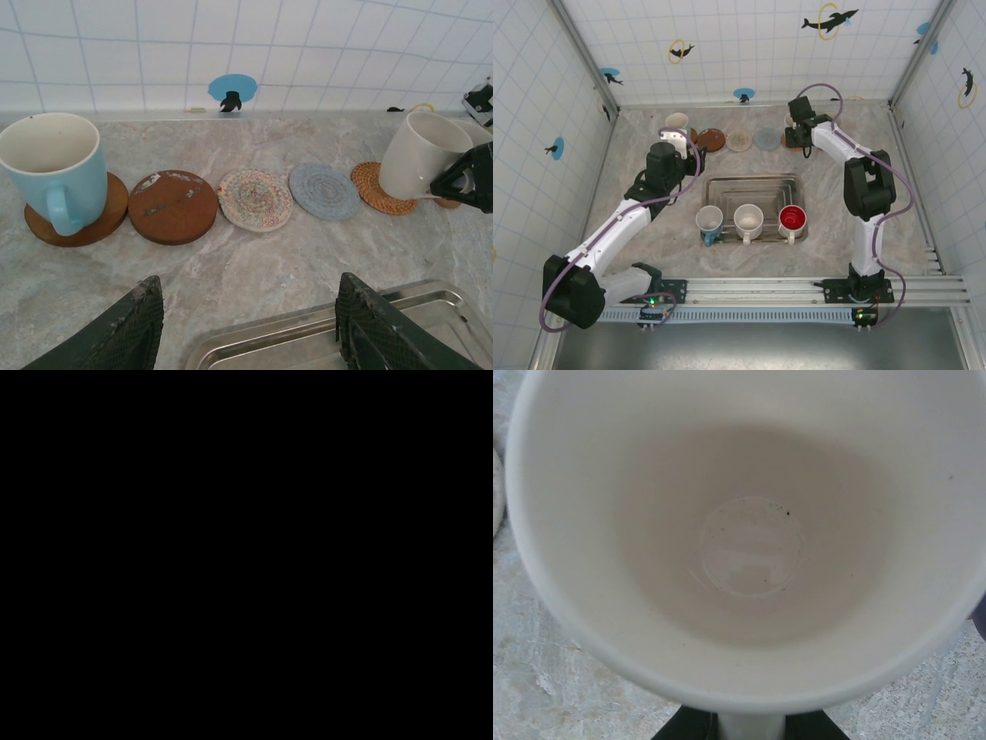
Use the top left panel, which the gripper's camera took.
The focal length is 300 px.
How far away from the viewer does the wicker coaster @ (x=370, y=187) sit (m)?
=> It's roughly 0.470 m from the lens.
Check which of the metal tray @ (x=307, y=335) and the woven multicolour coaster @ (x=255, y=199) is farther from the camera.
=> The woven multicolour coaster sits farther back.
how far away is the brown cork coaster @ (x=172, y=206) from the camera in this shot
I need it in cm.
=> Estimated at 37.3 cm.
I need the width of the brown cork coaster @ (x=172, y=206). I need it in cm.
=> About 10.6 cm across.
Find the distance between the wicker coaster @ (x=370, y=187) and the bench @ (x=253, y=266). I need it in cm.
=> It's about 23.8 cm.
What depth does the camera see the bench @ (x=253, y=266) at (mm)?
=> 353 mm or so.
